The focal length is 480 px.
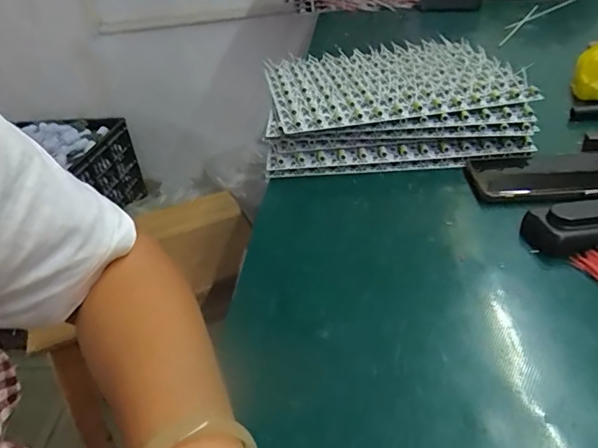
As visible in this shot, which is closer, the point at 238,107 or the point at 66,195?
the point at 66,195

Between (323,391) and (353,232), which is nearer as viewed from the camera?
(323,391)

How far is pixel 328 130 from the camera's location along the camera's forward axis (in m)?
0.53

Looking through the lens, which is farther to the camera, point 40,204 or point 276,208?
point 276,208

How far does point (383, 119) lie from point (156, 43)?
1327 millimetres

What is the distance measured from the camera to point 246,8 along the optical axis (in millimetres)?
1363

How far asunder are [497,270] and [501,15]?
0.82 meters

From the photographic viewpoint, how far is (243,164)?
156.9 centimetres

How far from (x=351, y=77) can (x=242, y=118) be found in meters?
0.97

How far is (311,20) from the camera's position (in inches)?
47.22

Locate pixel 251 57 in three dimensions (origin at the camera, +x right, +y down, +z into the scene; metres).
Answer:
(-0.140, -0.497, 1.448)

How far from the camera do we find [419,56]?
684 millimetres

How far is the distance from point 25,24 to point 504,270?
1.61 metres

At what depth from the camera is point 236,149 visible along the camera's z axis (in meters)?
1.60

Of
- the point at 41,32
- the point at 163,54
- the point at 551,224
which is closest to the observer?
the point at 551,224

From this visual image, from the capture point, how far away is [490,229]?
0.43 m

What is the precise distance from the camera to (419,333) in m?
0.34

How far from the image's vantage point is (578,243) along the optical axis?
38.2 cm

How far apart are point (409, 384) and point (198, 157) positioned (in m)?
1.51

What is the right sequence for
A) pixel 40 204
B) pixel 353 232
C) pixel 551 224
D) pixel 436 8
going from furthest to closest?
1. pixel 436 8
2. pixel 353 232
3. pixel 551 224
4. pixel 40 204

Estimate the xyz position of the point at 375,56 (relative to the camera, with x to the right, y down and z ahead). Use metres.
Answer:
(0.112, -0.245, 0.706)

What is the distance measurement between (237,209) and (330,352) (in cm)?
58.7

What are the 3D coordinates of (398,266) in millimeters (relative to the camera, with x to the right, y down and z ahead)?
(82, 35, 398)
